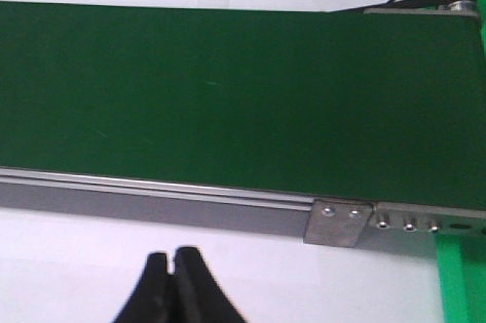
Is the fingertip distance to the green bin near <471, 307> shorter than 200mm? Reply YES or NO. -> NO
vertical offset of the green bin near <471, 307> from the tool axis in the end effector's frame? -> down by 137mm
